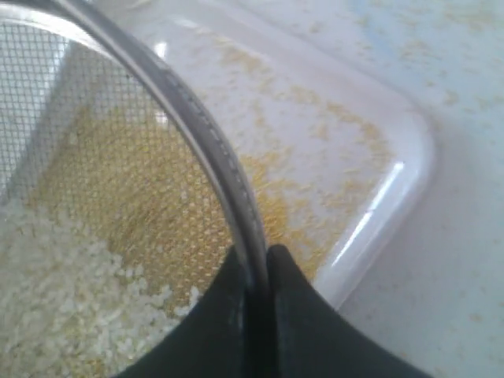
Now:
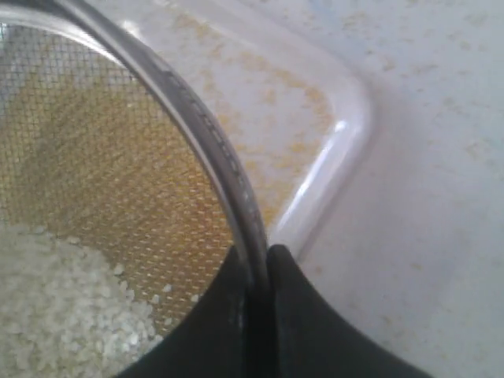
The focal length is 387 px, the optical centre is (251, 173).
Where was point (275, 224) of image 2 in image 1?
[324, 265]
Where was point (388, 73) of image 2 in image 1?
[451, 107]
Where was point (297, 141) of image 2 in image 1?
[351, 178]
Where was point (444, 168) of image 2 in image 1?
out of view
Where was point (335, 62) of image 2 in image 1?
[392, 96]
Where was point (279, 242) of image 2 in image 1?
[332, 285]
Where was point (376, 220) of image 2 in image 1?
[437, 264]
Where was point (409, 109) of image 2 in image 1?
[474, 146]
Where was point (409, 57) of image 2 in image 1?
[475, 91]
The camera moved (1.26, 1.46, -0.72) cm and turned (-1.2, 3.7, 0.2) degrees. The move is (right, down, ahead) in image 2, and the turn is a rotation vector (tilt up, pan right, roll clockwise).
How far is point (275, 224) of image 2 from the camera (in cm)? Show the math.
Same point in image 1: (324, 265)
Lens distortion: small
Without the rotation = (324, 265) rotated by (1.2, -3.7, -0.2) degrees = (298, 255)
Disparity in y = 255 - 224 = 31 px
Pixels from centre = 255 - 173 = 82 px
Depth = (focal length * move down - pixels from centre * move ahead) / disparity = (387 * 1.46 - 82 * (-0.72)) / 31 = (565.02 - (-59.04)) / 31 = 624.06 / 31 = 20.1 cm
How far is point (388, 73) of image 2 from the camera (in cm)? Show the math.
Same point in image 1: (451, 107)
Lens distortion: small
Without the rotation = (451, 107) rotated by (1.2, -3.7, -0.2) degrees = (421, 100)
Disparity in x = 421 - 388 = 33 px
Pixels from centre = 421 - 251 = 170 px
Depth = (focal length * move right - pixels from centre * move ahead) / disparity = (387 * 1.26 - 170 * (-0.72)) / 33 = (487.62 - (-122.4)) / 33 = 610.02 / 33 = 18.5 cm
